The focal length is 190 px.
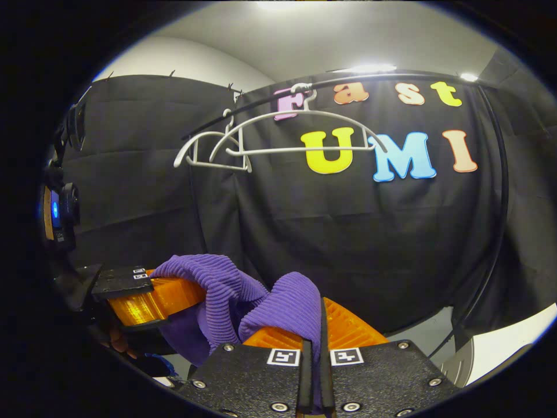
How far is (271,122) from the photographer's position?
111.6 cm

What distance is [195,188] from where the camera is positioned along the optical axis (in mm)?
958

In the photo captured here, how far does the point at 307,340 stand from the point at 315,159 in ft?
3.276

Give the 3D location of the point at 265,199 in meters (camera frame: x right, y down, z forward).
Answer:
(-0.079, -0.064, 1.109)

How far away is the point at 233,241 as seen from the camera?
1.084m

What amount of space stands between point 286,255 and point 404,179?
79.4 centimetres

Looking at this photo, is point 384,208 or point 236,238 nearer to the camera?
point 384,208

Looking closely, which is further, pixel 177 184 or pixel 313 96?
pixel 177 184

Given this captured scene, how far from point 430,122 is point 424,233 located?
721 millimetres

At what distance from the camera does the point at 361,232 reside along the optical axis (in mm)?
866

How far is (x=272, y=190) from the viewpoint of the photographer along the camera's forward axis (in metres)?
1.088

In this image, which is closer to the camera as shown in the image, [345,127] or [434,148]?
[434,148]

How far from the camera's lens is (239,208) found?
3.842 ft

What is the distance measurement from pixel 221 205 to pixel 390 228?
3.071 ft

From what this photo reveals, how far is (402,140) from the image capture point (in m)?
0.764

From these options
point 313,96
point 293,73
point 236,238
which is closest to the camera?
point 313,96

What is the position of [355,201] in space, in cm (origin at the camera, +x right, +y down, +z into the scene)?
(38.4, -4.3, 86.9)

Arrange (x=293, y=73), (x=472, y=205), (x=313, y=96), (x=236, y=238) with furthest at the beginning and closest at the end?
(x=293, y=73) > (x=236, y=238) > (x=472, y=205) > (x=313, y=96)

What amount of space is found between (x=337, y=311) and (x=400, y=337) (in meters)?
1.265

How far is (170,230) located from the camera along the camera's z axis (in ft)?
2.721

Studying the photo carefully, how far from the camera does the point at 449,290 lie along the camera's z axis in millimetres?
654

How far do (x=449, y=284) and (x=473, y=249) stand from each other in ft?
0.926

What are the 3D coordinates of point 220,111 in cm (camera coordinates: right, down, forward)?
(-45.3, -78.1, 113.0)
